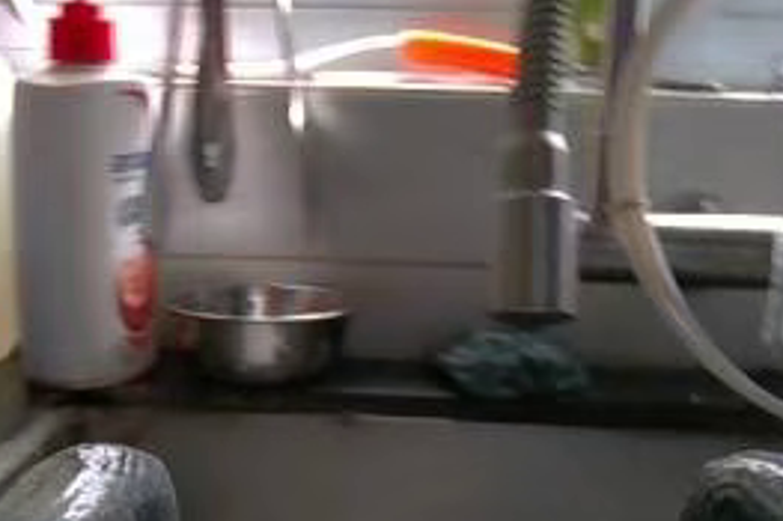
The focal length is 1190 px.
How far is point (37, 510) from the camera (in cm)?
8.0
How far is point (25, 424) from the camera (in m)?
0.487
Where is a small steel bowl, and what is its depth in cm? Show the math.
Pixel: (245, 331)
Edge pixels: (183, 333), (343, 333)
Apparent size = 343 - 183 = 160 px
True size ~ 7.4 cm
Distance = focal length * true size / apparent size = 1190 * 7.4 / 160 = 55.0 cm
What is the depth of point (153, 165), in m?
0.544
